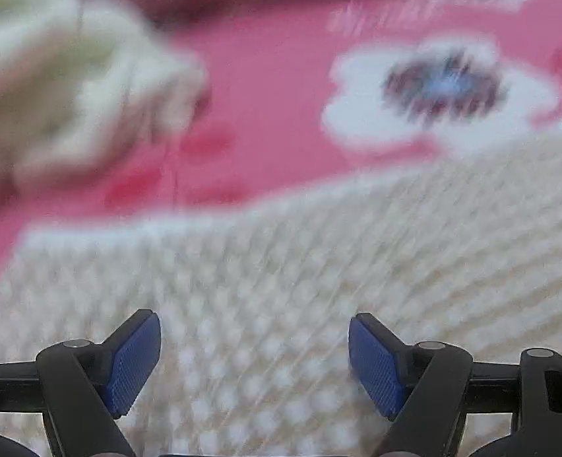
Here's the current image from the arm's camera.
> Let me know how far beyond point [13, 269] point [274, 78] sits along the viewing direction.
256 millimetres more distance.
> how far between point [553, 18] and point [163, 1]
Close to 543 millimetres.
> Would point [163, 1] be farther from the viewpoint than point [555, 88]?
yes
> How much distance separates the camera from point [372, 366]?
116 millimetres from the camera.
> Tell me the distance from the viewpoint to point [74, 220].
Its depth is about 331 millimetres.
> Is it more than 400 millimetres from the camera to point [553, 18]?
yes
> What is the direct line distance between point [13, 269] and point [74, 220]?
Approximately 119 millimetres.
